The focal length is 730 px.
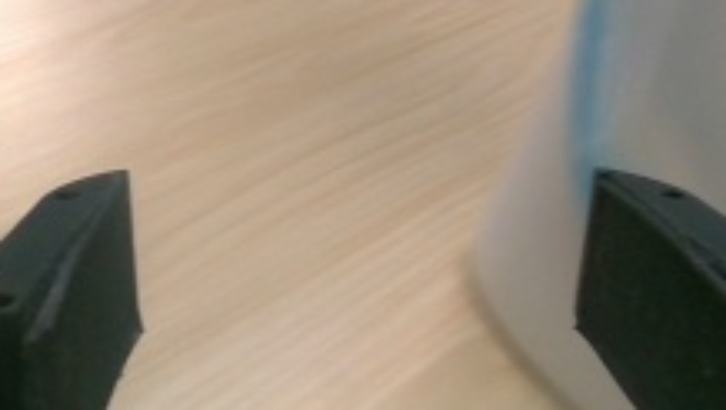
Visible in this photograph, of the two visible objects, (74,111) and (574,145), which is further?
(74,111)

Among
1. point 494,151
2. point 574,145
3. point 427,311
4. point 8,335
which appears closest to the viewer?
point 8,335

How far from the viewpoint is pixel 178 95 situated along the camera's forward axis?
0.344 meters

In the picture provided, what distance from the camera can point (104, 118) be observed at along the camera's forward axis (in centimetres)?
31.9

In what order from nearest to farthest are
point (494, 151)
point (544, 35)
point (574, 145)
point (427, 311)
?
point (574, 145) → point (427, 311) → point (494, 151) → point (544, 35)

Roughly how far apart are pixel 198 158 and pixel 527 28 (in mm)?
260

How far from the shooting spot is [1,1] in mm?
361

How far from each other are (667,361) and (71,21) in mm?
353

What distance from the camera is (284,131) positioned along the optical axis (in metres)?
0.344

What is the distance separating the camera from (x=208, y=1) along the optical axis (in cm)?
40.6

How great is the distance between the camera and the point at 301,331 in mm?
268

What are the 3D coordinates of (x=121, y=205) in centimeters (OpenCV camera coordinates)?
(-3.1, 0.0, 9.0)

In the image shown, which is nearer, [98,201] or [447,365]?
[98,201]

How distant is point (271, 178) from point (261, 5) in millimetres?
145

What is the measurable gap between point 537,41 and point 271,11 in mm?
173

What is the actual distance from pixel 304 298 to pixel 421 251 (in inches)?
2.35

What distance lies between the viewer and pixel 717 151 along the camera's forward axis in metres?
0.203

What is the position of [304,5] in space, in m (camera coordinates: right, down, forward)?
(-0.036, -0.120, 0.429)

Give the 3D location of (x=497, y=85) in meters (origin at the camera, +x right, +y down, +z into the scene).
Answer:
(0.076, -0.069, 0.422)

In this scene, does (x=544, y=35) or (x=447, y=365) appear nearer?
(x=447, y=365)

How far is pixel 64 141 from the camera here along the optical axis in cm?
30.3

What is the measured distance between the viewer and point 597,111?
220 millimetres

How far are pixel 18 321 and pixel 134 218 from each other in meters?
0.229
